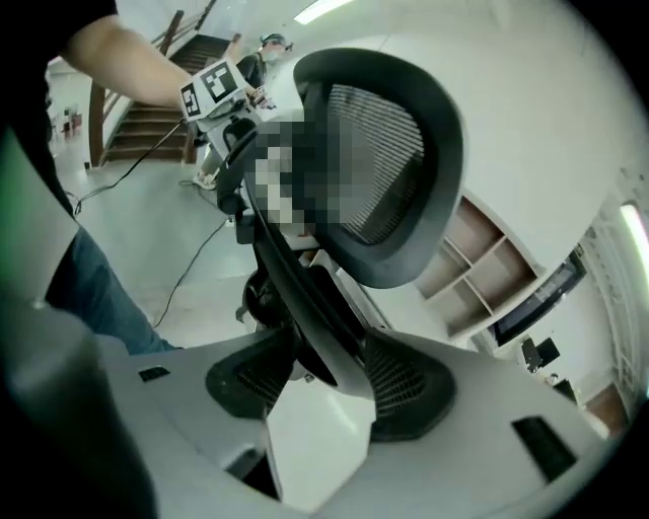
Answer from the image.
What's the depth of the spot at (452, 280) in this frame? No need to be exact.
approximately 72 cm
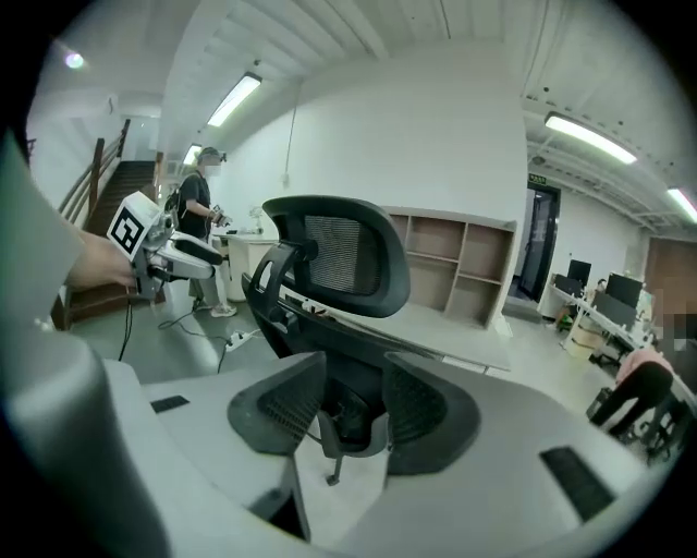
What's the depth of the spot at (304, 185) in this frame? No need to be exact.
approximately 147 cm
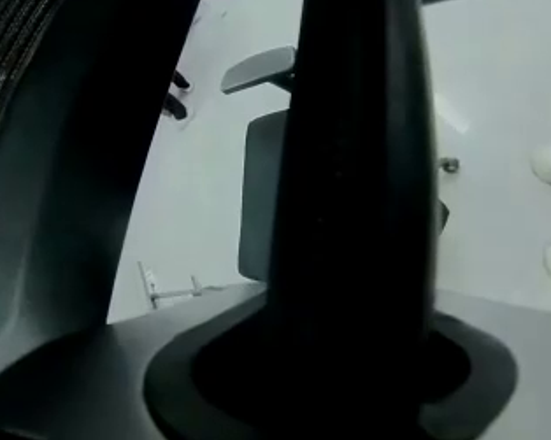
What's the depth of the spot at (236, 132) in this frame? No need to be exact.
approximately 155 cm
